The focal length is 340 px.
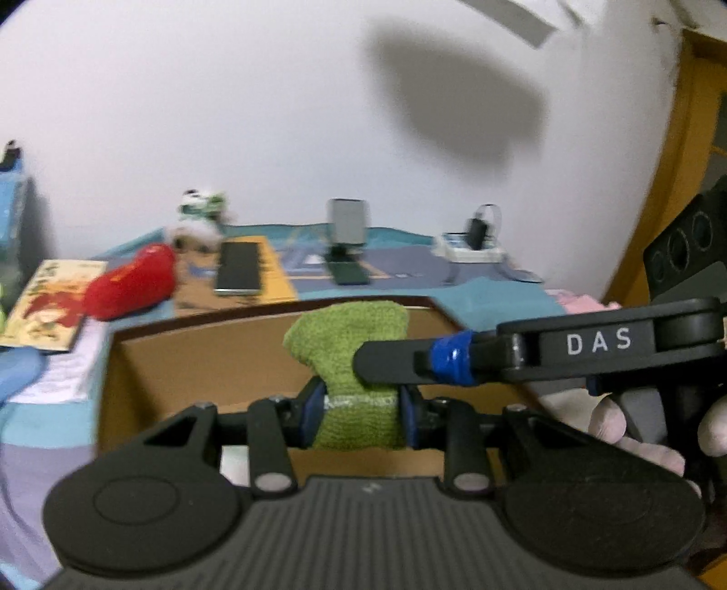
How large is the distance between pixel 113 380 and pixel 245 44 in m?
0.532

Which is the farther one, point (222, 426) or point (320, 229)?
point (320, 229)

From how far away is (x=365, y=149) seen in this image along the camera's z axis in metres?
0.611

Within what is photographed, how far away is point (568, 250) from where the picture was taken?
1062 millimetres

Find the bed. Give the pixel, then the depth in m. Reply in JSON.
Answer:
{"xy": [491, 294], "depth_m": 0.625}

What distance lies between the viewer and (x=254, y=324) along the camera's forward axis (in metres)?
0.283

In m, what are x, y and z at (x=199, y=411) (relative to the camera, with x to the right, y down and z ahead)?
(-0.051, 0.033, 0.086)

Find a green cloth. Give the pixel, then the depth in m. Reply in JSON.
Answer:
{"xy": [335, 344], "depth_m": 0.139}

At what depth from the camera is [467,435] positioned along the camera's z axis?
7.9 centimetres

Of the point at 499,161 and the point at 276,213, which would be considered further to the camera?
the point at 499,161

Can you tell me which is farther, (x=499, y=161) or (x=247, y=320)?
(x=499, y=161)

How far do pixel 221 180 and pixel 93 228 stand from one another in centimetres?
27.5

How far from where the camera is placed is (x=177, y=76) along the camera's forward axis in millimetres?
391

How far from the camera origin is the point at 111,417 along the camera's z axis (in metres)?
0.168

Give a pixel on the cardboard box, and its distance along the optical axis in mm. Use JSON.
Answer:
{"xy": [205, 359], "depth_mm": 268}

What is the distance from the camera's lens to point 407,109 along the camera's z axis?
590 millimetres

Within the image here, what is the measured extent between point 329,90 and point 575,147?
0.750 meters

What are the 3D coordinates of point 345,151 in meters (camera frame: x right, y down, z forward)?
(-0.056, -0.285, 0.599)

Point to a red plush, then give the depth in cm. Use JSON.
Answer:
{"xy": [132, 283], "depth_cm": 36.8}

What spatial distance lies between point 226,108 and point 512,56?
62.7cm

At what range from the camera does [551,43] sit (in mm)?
577
